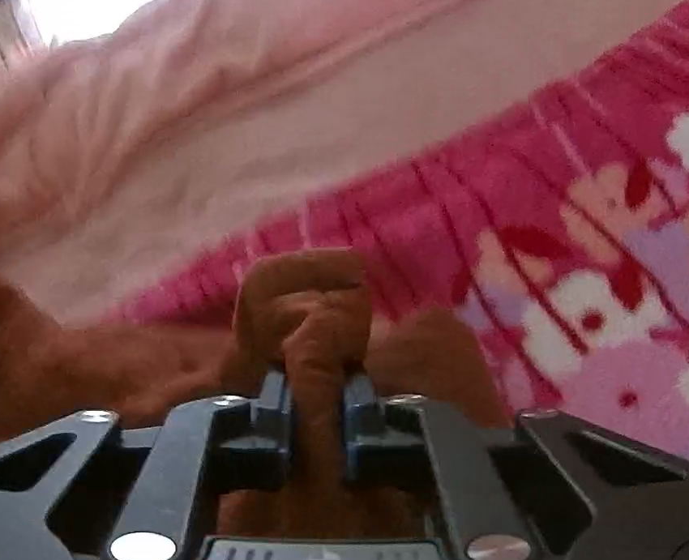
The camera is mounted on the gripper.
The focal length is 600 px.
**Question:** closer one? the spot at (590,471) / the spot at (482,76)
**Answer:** spot at (590,471)

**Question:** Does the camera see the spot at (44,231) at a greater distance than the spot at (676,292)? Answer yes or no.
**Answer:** Yes

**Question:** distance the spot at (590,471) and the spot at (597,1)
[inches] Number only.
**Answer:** 19.1

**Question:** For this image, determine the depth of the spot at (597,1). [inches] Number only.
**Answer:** 17.4

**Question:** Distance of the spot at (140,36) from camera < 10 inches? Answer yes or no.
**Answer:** No

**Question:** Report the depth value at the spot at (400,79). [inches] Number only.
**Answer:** 18.8

